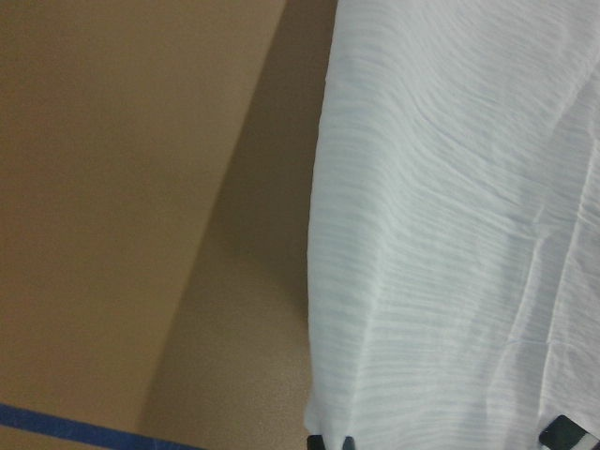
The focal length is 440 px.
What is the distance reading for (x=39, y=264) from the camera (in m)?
0.194

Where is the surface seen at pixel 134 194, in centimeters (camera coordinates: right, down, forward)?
(-7.7, -1.5, 20.2)

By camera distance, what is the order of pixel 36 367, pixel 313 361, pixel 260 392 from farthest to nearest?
pixel 260 392 > pixel 36 367 > pixel 313 361

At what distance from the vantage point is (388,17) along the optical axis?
20.6 centimetres

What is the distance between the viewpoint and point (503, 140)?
245mm

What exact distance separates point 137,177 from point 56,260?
51 mm

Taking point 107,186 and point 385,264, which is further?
point 385,264

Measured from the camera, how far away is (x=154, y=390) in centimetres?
20.9

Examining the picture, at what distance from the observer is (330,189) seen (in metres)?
0.189

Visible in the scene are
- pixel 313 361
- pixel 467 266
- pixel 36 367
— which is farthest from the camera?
pixel 467 266

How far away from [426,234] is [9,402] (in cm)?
21.3

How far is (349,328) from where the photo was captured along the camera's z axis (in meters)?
0.175

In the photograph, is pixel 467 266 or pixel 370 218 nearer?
pixel 370 218

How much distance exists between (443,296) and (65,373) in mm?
192

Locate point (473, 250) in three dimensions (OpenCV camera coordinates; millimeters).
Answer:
(97, 13, 244)

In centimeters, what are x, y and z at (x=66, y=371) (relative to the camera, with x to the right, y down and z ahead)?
(-10.7, 6.6, 19.8)

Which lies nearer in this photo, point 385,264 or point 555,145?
point 385,264

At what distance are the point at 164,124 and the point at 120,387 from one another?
12.5 centimetres

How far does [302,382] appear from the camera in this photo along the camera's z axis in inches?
8.94

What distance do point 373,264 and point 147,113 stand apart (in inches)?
4.87

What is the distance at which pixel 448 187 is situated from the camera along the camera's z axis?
235 millimetres

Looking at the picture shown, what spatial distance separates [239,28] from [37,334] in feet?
0.555

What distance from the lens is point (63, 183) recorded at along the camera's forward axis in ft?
0.640
